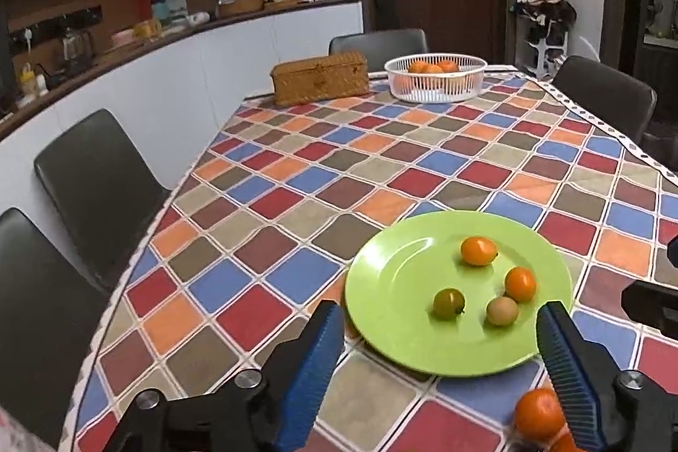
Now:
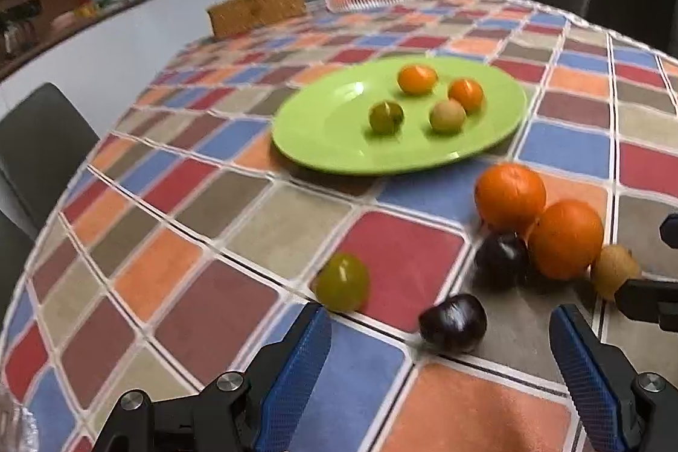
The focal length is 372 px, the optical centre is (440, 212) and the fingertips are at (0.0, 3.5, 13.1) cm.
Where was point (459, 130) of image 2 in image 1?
[511, 324]
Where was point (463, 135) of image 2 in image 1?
[514, 328]
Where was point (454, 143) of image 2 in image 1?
[505, 342]
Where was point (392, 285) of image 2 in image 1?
out of view
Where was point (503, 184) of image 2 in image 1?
[538, 413]
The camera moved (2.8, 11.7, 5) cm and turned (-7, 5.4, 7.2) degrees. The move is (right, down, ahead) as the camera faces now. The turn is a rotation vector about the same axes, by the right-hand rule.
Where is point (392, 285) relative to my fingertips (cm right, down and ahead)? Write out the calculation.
Match in image 1: out of view, so can't triangulate
Depth: about 18.7 cm
Right of the camera: about -2.5 cm
Down from the camera: about 3.8 cm
Offset = (right, down, depth) - fingertips = (-2.5, 3.8, 18.7) - (0.0, 3.5, 13.1) = (-2.5, 0.3, 5.6) cm
If I closed now, would that point be between the fingertips? no
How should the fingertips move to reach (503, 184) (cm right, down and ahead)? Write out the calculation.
Match in image 1: (538, 413)
Lens distortion: too large to triangulate
Depth: about 19.4 cm
Right of the camera = (x - centre x) * depth / focal length = (503 - 440) * 19.4 / 372 = 3.3 cm
Down from the camera = (y - centre y) * depth / focal length = (184 - 212) * 19.4 / 372 = -1.5 cm
Offset = (right, down, depth) - fingertips = (3.3, -1.5, 19.4) - (0.0, 3.5, 13.1) = (3.3, -5.0, 6.3) cm
If I closed now, would that point be between the fingertips? no
